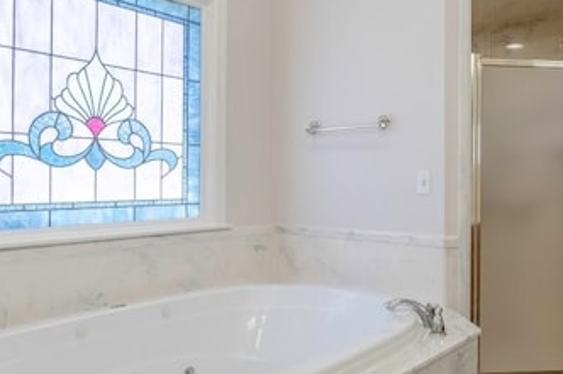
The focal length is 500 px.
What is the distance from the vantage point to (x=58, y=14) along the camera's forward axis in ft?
7.02

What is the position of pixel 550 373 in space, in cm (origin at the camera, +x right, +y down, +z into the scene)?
(130, 90, 228)

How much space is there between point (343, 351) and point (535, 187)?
55.5 inches

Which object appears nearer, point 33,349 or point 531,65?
point 33,349

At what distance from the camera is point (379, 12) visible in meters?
2.37

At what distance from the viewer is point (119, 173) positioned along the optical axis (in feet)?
7.68

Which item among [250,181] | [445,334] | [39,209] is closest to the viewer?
[445,334]

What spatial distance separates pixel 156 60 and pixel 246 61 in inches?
18.8

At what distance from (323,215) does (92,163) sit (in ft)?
3.62

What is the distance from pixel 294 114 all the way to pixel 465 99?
0.95m

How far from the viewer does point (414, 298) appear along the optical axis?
7.44ft

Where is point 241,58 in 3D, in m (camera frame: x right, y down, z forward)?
(-0.19, -0.68, 2.70)

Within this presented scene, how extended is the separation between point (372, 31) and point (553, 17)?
180 cm

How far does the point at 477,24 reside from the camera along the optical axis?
11.5ft

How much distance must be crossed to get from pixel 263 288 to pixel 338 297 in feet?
1.22

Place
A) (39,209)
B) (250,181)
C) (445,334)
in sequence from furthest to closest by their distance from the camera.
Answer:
(250,181) > (39,209) > (445,334)

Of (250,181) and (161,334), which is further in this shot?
(250,181)

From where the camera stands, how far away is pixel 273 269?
283cm

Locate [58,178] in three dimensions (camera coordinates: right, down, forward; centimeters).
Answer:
(-87, -4, 216)

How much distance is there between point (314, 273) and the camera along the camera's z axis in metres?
2.67

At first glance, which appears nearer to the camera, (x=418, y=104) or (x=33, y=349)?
(x=33, y=349)

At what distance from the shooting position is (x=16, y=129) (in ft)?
6.68

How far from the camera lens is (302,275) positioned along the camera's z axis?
273 cm
